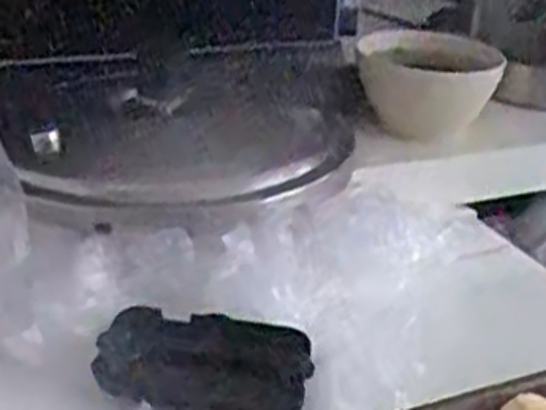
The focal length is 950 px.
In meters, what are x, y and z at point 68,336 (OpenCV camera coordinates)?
(-0.107, 0.069, 0.517)

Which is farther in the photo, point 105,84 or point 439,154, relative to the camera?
point 105,84

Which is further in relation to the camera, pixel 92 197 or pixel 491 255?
pixel 491 255

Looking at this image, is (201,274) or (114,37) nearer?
(201,274)

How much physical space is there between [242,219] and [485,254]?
19.1 centimetres

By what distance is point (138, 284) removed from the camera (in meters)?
0.527

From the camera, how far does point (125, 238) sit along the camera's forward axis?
0.546m

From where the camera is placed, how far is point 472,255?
0.645 metres

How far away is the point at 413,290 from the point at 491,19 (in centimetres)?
32.8

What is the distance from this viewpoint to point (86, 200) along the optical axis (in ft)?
1.890

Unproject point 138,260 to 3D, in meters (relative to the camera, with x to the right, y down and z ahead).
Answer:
(-0.073, 0.031, 0.537)

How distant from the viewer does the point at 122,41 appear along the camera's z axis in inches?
29.33

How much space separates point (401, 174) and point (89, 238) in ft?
0.742

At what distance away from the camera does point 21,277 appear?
53.4 cm

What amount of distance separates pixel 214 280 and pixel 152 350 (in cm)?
4.9

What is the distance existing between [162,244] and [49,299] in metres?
0.066

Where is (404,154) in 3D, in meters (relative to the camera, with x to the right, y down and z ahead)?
(0.092, -0.035, 0.660)

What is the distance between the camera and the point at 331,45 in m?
0.871

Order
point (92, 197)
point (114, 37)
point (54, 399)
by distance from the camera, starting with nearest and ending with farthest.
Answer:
point (54, 399) → point (92, 197) → point (114, 37)

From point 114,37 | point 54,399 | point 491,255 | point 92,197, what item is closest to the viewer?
point 54,399

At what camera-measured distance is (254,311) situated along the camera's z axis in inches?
20.69

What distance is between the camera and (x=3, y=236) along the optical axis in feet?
1.800

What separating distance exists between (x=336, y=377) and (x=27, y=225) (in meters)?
0.197
